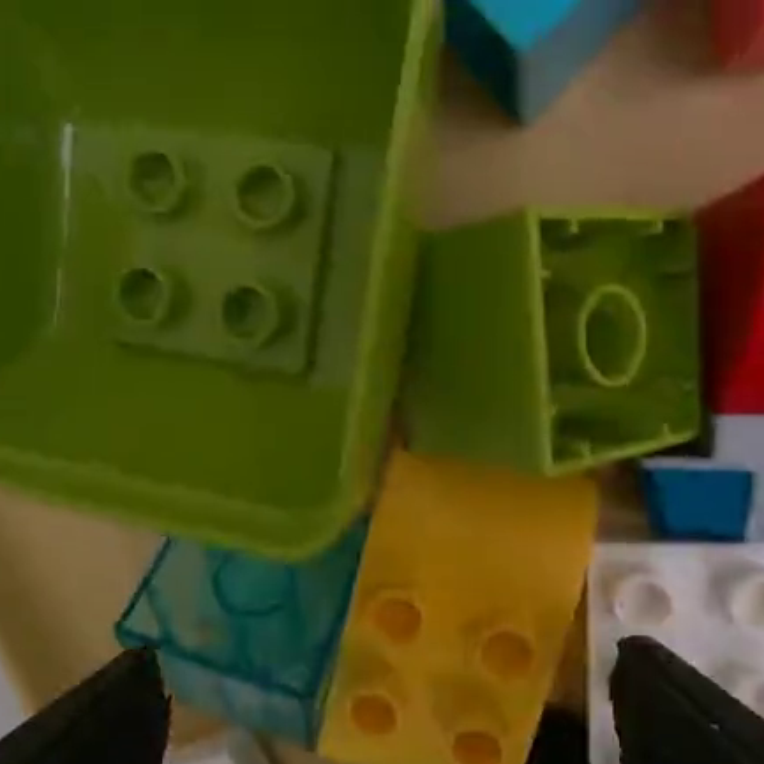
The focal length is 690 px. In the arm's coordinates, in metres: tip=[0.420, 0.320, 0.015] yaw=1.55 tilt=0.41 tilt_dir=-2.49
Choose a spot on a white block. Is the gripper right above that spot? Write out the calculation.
White block: pixel (699, 643)
Where the gripper would land: (413, 639)
Offset right in the image: about 0.044 m
Offset up in the image: about -0.001 m
Image right, in the arm's axes = (cos(yaw), sin(yaw)) = (cos(1.55), sin(1.55)) = (0.021, 1.000)
Image up, in the arm's axes = (-sin(yaw), cos(yaw)) = (-1.000, 0.021)
Move = offset right * image right + offset up * image up = 0.044 * (0.021, 1.000) + (-0.001) * (-1.000, 0.021) = (0.002, 0.044) m
Goal = tip + move = (0.420, 0.320) + (0.002, 0.044) = (0.422, 0.364) m
Distance to move = sqrt(0.002^2 + 0.044^2) = 0.044 m
Lined up (within 0.02 m)? 0.044 >= 0.02, so no
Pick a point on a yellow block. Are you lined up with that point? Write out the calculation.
Yellow block: pixel (475, 620)
Where the gripper would land: (413, 639)
Offset right in the image: about 0.010 m
Offset up in the image: about 0.003 m
Image right, in the arm's axes = (cos(yaw), sin(yaw)) = (cos(1.55), sin(1.55)) = (0.021, 1.000)
Image up, in the arm's axes = (-sin(yaw), cos(yaw)) = (-1.000, 0.021)
Move = offset right * image right + offset up * image up = 0.010 * (0.021, 1.000) + 0.003 * (-1.000, 0.021) = (-0.003, 0.010) m
Goal = tip + move = (0.420, 0.320) + (-0.003, 0.010) = (0.417, 0.330) m
Distance to move = sqrt((-0.003)^2 + 0.010^2) = 0.010 m
Lined up (within 0.02 m)? 0.010 < 0.02, so yes
